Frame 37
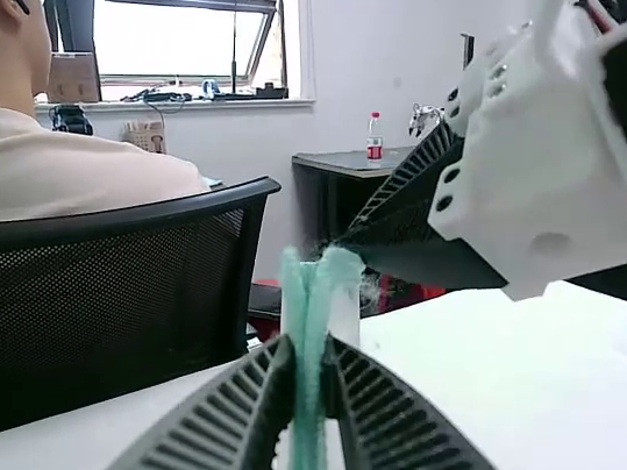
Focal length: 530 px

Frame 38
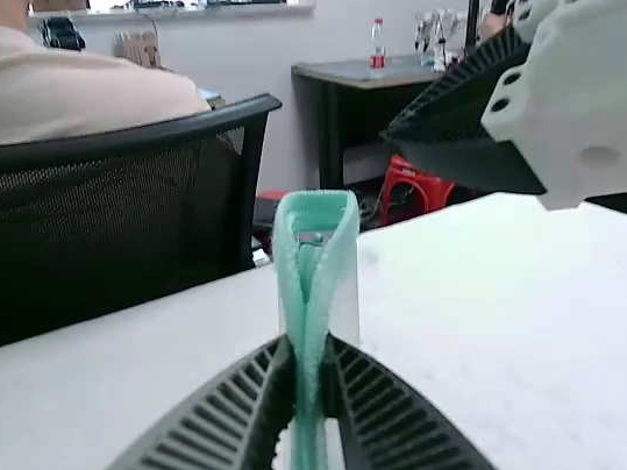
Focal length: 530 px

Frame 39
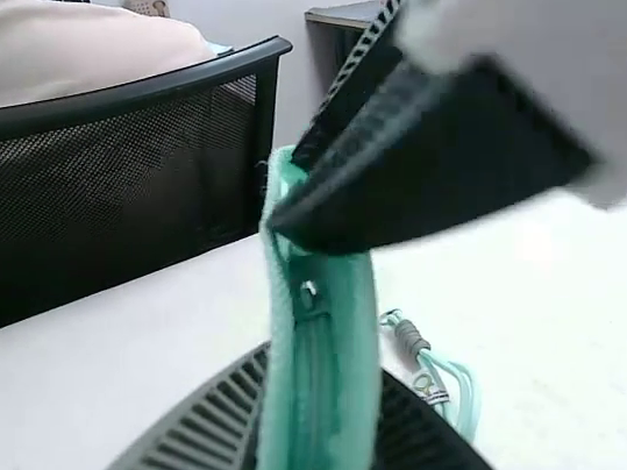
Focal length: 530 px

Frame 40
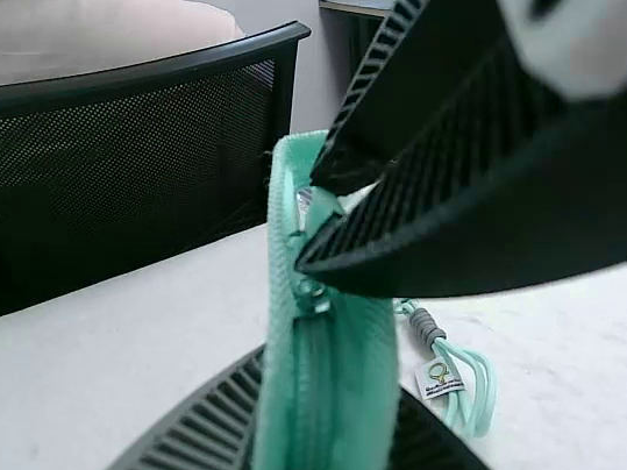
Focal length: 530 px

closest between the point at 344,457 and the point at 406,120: point at 344,457
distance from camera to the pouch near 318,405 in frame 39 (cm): 9.7
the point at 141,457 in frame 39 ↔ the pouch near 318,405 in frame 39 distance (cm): 3.1
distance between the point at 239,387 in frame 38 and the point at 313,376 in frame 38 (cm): 2.0
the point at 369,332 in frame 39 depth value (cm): 9.8
